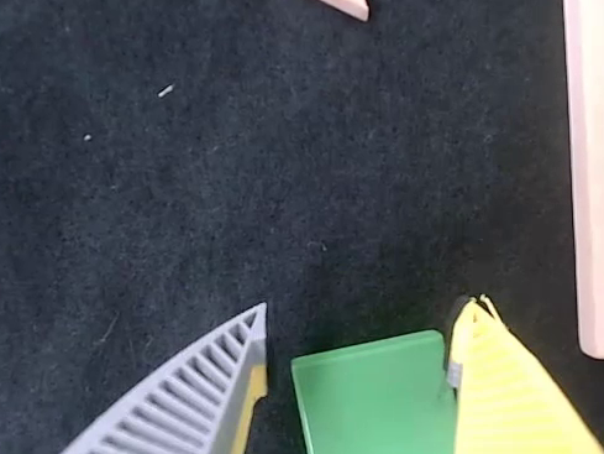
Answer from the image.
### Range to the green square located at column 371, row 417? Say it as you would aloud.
one hundred twenty-four millimetres

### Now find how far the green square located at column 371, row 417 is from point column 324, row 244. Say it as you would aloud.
forty millimetres

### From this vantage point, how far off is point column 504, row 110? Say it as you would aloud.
one hundred thirty-one millimetres

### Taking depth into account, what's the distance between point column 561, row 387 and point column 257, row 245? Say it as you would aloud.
seventy-nine millimetres

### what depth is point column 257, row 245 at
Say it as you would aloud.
one hundred thirty-four millimetres

